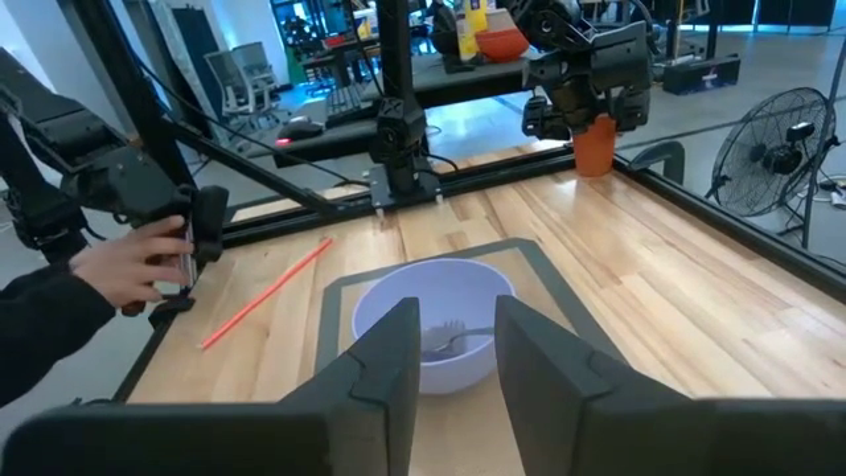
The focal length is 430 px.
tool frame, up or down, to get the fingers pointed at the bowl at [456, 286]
Down.
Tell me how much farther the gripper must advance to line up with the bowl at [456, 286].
30.7 cm forward.
